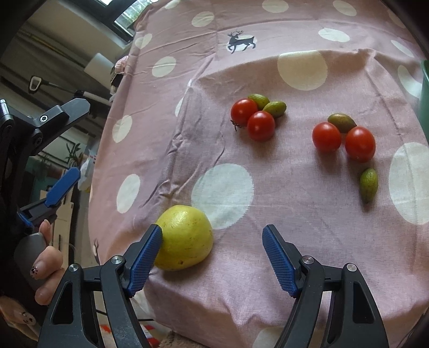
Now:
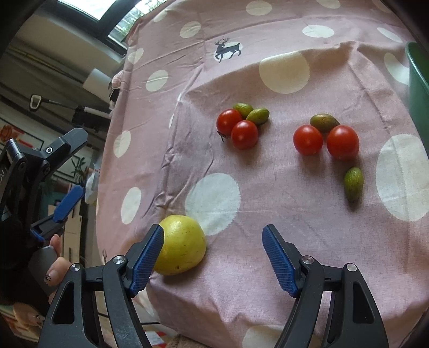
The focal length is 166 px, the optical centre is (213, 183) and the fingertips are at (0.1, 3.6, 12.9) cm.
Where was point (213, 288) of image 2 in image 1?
[224, 288]
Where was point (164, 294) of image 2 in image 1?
[165, 291]
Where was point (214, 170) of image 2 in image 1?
[225, 160]
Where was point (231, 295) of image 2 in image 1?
[243, 295]
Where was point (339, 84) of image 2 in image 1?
[356, 88]
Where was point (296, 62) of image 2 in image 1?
[315, 60]
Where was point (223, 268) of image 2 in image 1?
[233, 265]
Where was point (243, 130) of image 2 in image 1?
[260, 120]
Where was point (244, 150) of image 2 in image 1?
[259, 141]
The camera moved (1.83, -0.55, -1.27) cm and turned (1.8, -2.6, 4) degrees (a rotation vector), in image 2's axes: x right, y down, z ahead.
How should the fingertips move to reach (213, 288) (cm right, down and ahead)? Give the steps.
Same point in image 1: (224, 288)
Lens distortion: too large to triangulate
Estimated depth: about 11.9 cm
Right of the camera: about 0.0 cm
Down from the camera: about 8.9 cm
Offset = (right, down, depth) - fingertips = (0.0, 8.9, 11.9) - (0.1, 3.6, 12.9) = (-0.1, 5.3, -1.0) cm
If I closed now, would that point be between the fingertips? no
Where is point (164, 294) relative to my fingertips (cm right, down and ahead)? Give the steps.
Same point in image 1: (165, 291)
Lens distortion: too large to triangulate
Estimated depth: about 13.7 cm
Right of the camera: about -5.0 cm
Down from the camera: about 11.4 cm
Offset = (right, down, depth) - fingertips = (-5.0, 11.4, 13.7) - (0.1, 3.6, 12.9) = (-5.1, 7.8, 0.8) cm
If I closed now, would that point be between the fingertips? no
